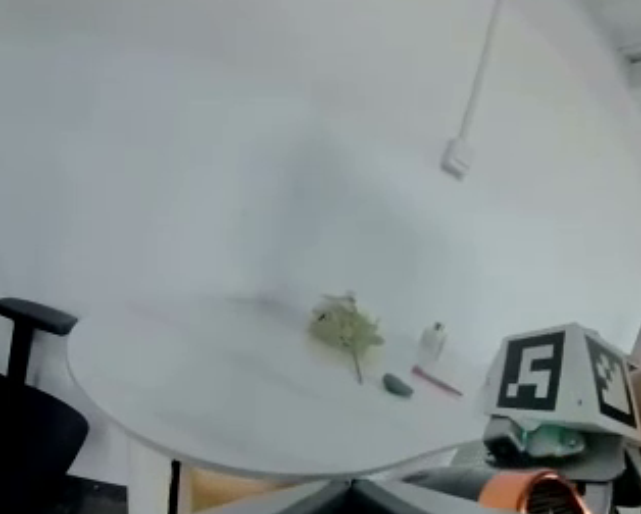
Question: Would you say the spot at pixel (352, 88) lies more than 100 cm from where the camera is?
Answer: no

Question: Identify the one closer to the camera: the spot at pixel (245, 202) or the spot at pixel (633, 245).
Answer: the spot at pixel (245, 202)

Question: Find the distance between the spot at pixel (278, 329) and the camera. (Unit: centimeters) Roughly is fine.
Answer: 53 cm

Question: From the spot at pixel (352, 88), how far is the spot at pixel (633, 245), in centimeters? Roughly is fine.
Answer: 152 cm

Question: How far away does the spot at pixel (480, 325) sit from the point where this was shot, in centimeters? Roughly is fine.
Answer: 87 cm

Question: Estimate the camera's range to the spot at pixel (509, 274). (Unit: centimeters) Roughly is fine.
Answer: 89 cm

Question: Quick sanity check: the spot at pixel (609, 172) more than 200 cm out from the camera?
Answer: no

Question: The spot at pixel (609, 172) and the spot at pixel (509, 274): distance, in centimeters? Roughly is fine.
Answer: 74 cm

